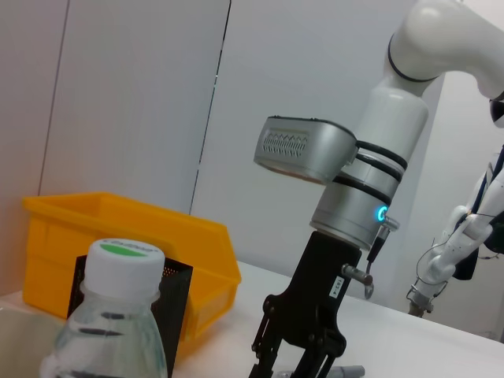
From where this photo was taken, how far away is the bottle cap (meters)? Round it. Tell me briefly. 0.19 metres from the camera.
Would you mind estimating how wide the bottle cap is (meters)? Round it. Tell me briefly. It's about 0.03 metres across.
